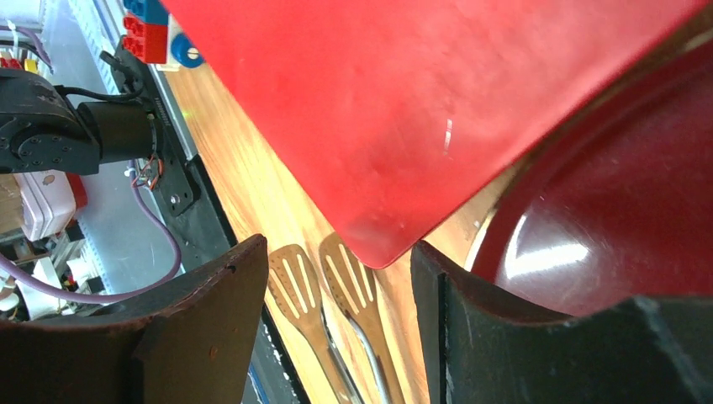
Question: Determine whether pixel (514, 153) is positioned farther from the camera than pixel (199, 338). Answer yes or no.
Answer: Yes.

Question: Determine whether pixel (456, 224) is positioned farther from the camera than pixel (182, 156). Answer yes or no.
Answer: No.

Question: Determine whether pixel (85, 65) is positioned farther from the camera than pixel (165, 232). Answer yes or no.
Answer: Yes.

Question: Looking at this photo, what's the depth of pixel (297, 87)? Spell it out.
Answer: Sixteen centimetres.

